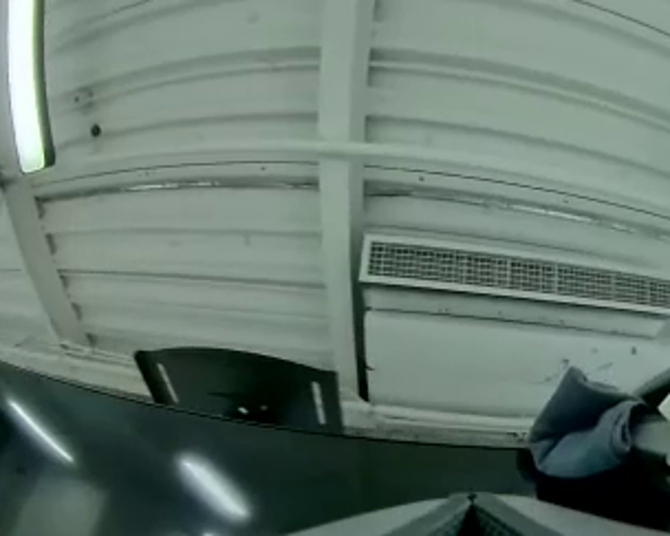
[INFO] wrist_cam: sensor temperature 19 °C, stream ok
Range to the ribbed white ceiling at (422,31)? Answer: 1.068 meters
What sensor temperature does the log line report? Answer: The log reports a sensor temperature of 19 °C.
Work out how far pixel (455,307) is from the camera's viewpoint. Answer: 1.151 meters
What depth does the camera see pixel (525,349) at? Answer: 1.061 meters
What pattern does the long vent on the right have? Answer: A fine grid
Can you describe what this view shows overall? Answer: The camera looks up at a pale ceiling with beams and ridged panels, with a lit tube light at the upper left and a long vent on the right. Along the bottom is a dark, shiny surface with light reflections, with a dark panel standing behind it. A bunched blue-grey cloth is at the lower right.
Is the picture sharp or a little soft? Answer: A little soft and blurry
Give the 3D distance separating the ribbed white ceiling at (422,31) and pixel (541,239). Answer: 0.918 meters
